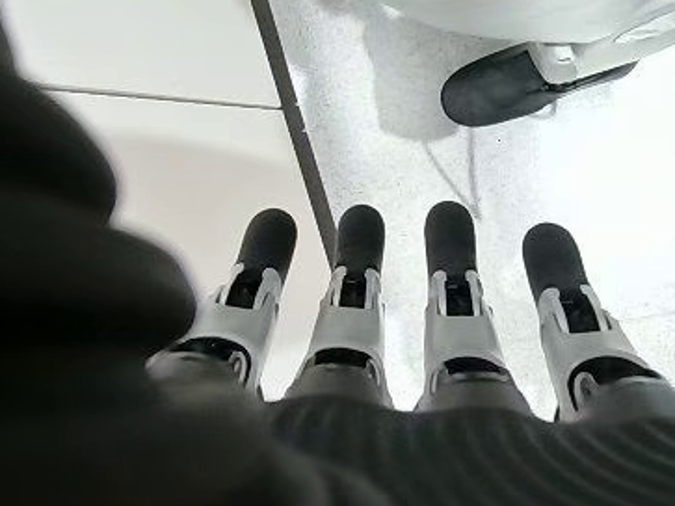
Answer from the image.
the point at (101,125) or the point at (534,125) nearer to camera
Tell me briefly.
The point at (101,125) is closest.

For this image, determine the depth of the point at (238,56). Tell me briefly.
That's 0.472 meters.

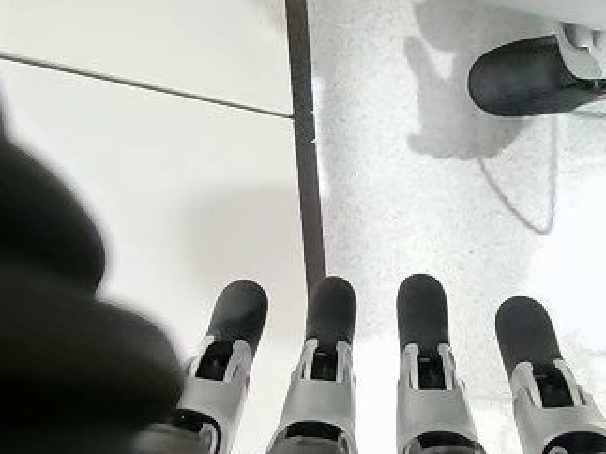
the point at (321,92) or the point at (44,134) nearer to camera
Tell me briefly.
The point at (44,134) is closest.

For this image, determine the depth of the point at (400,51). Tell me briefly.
That's 0.565 meters.

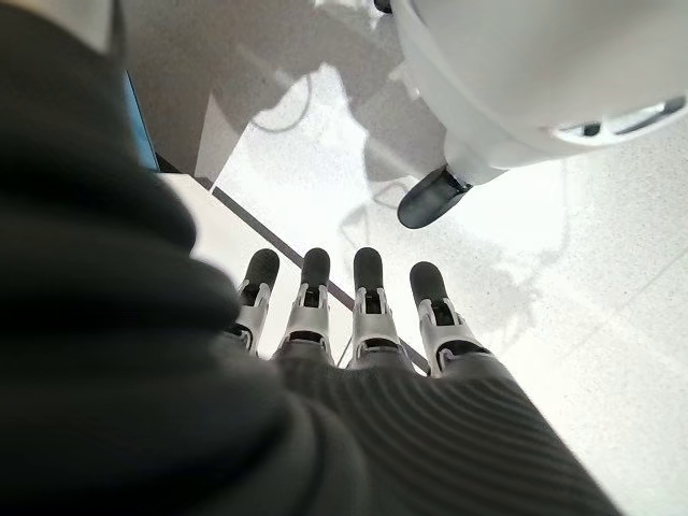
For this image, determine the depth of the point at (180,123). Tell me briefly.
That's 0.650 meters.

